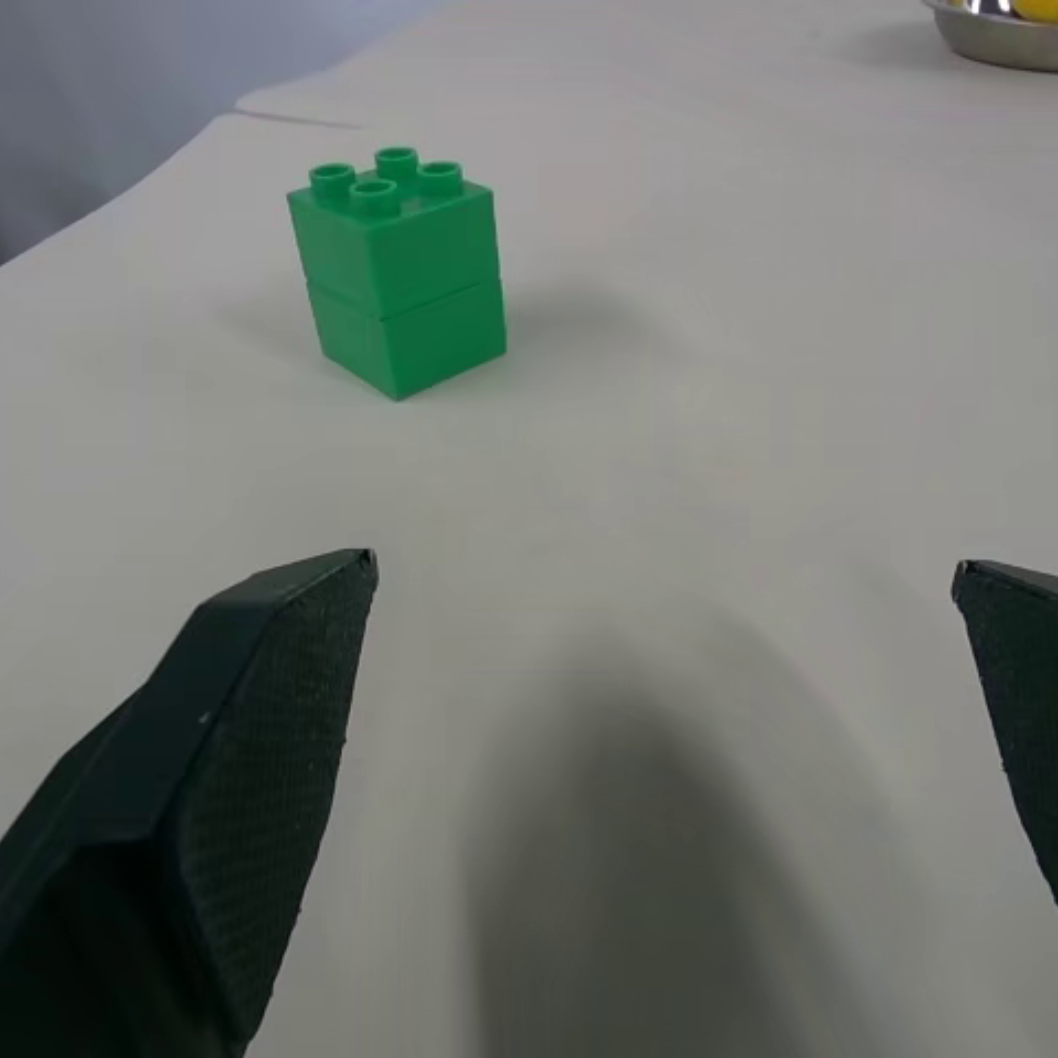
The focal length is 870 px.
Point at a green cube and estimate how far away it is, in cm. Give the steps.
Location: (395, 274)
Edge pixels: (379, 149), (431, 384)
Apparent size = sqrt((431 - 379)^2 + (384 - 149)^2) = 241 px
Real size ≈ 5.7 cm
Depth = focal length * real size / apparent size = 870 * 5.7 / 241 = 20.6 cm
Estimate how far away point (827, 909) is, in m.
0.112
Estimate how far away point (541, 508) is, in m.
0.178
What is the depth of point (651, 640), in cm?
14.9
